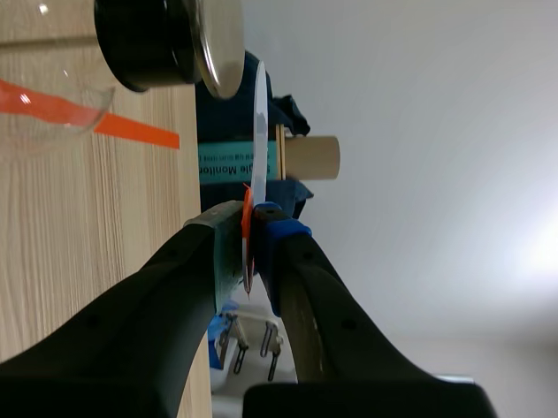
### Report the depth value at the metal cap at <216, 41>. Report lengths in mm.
115

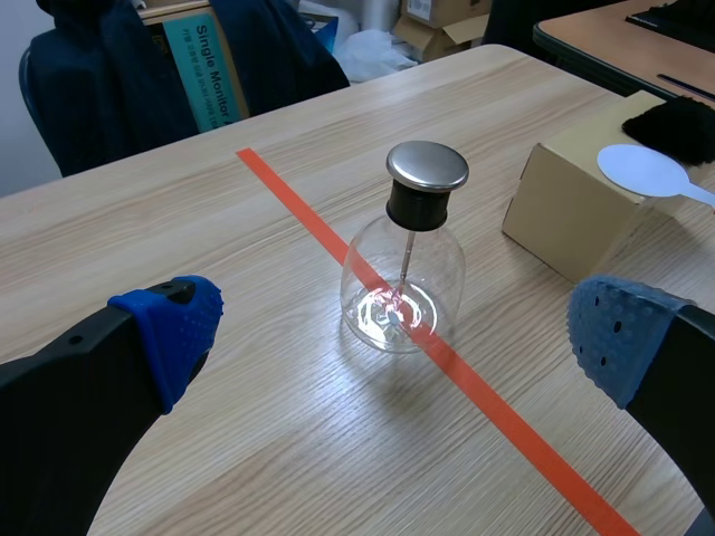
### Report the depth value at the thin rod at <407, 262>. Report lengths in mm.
295

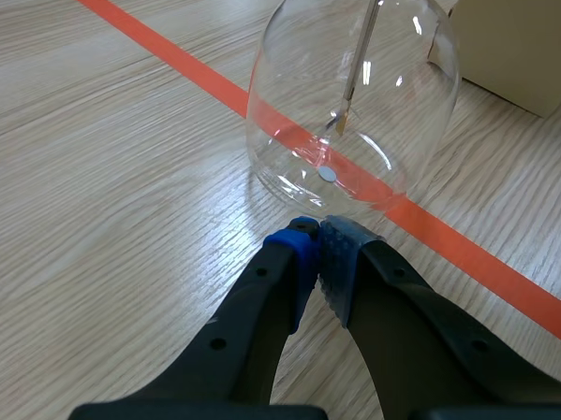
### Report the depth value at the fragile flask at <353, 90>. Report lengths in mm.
143

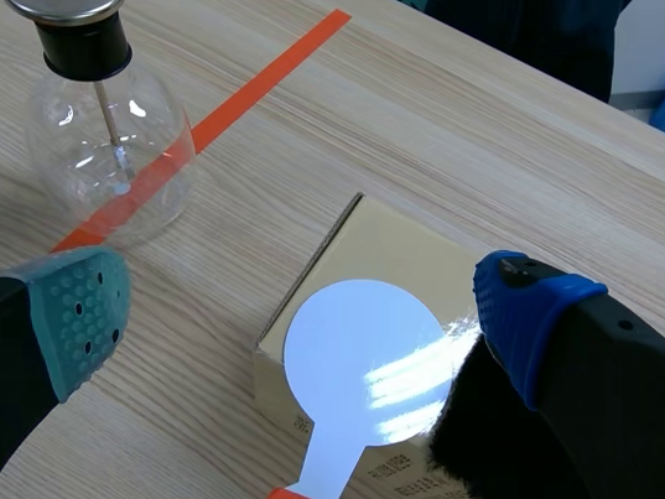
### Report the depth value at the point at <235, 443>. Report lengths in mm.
272

